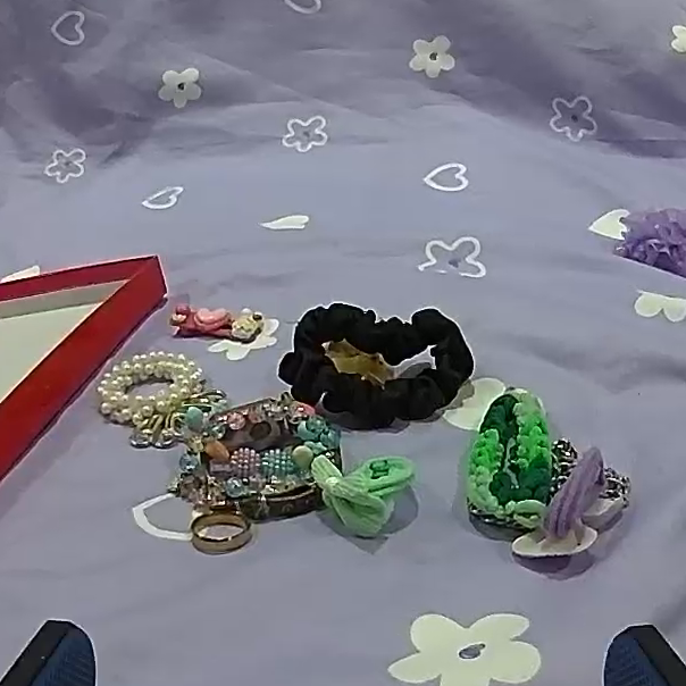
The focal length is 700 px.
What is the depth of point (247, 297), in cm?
43.7
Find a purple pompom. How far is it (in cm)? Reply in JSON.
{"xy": [685, 243], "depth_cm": 38.8}
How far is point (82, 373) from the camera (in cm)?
37.6
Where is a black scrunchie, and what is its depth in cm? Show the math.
Pixel: (415, 398)
Edges: (281, 361), (471, 373)
Span in the image = √((471 − 281)² + (373 − 361)²) = 190 px
Physical span ≈ 9.0 cm
Distance = focal length × physical span / span in the image = 700 × 9.0 / 190 = 33.2 cm
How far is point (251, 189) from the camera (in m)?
0.56
